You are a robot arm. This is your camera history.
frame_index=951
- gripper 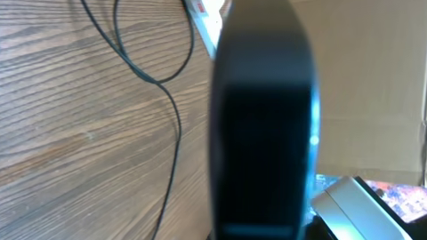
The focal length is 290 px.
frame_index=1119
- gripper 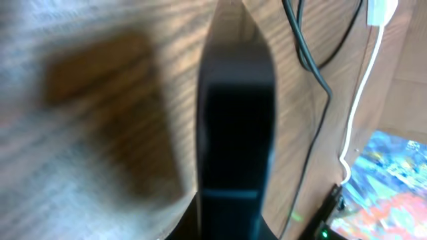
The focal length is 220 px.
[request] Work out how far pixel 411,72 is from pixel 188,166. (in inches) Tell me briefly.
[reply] About 33.2 in, straight-line.
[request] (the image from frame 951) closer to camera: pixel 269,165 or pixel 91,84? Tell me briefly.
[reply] Pixel 269,165 is closer to the camera.
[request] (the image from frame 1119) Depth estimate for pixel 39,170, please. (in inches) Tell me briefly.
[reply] The depth is 3.8 in.
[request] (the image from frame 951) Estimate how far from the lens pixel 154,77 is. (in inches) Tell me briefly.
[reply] About 19.1 in.
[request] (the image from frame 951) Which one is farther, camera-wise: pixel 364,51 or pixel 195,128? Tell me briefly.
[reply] pixel 364,51
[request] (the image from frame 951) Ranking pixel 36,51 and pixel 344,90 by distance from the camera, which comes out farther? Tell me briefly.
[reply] I'd go with pixel 344,90.
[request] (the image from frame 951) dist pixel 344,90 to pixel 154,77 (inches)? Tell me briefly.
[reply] Roughly 26.2 in in a straight line.
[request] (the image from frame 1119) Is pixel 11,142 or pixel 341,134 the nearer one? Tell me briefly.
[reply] Pixel 11,142 is nearer the lens.
